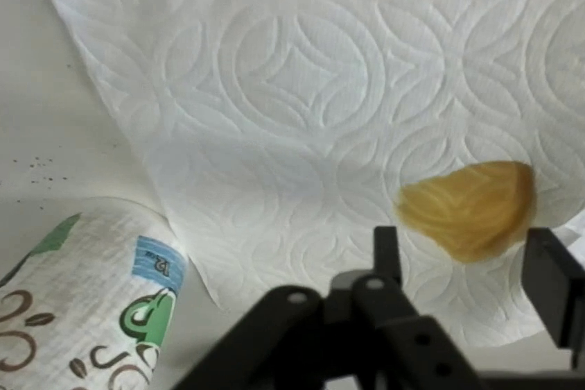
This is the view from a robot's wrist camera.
Is the brown stain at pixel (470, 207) too wide to fit between the fingers when they open to 7.5 centimetres?

No

left or right: which way does the white embossed paper towel at pixel (306, 85) go to reach the paper cup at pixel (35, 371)?

Left

With the white embossed paper towel at pixel (306, 85) as the goal, is the required motion of the brown stain to the left or to the right in the image?

Left

Regarding the picture, is the brown stain down or up from the white embossed paper towel at pixel (306, 85)?

Down

